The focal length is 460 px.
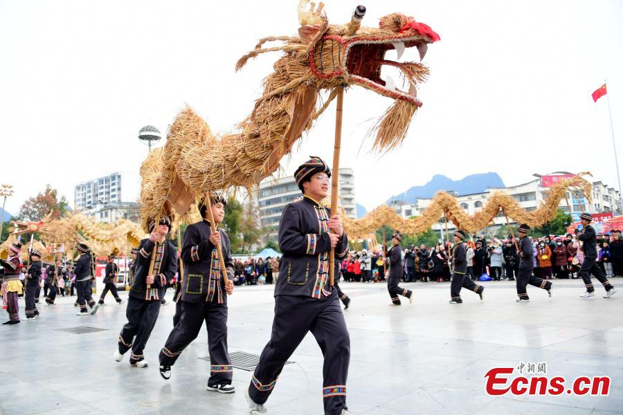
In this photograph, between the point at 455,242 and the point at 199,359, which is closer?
the point at 199,359

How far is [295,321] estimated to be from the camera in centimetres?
331

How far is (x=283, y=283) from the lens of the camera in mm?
3438

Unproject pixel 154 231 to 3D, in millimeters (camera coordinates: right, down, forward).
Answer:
(-1915, 290, 5551)

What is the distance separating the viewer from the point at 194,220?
692 cm

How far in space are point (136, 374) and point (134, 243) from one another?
389 inches

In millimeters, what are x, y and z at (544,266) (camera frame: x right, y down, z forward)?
(8220, 2089, 16109)

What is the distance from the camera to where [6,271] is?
33.6 feet

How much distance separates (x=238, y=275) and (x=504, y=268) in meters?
14.1

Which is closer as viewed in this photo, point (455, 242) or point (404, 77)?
point (404, 77)

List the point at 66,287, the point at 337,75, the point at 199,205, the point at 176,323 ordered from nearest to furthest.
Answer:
the point at 337,75 → the point at 199,205 → the point at 176,323 → the point at 66,287

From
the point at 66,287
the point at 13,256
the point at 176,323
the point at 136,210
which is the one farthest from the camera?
the point at 136,210

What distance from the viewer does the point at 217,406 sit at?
12.4 feet

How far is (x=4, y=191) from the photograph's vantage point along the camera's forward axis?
2202cm

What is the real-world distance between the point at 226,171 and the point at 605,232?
20.2 meters

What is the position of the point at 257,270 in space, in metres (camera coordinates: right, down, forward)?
(-3.12, 3.64, 26.22)

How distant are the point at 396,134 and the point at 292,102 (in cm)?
83

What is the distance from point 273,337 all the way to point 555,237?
18.4 meters

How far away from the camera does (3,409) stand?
3.86 meters

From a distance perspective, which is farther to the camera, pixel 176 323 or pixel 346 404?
pixel 176 323

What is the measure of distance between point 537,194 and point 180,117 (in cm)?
7125

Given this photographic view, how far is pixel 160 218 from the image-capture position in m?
5.57

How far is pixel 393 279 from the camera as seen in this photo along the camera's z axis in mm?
10594
